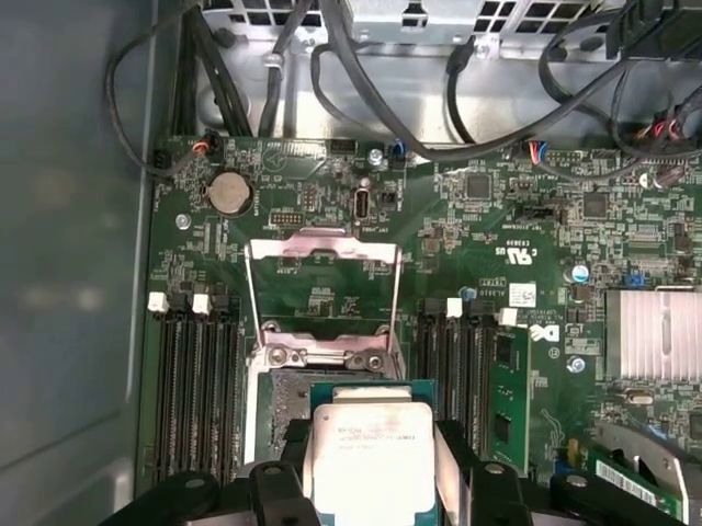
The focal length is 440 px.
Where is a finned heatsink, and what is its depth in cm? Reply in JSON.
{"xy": [654, 326], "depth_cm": 19.8}
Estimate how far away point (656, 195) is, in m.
0.214
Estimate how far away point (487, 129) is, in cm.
23.1
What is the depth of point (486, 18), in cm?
21.5
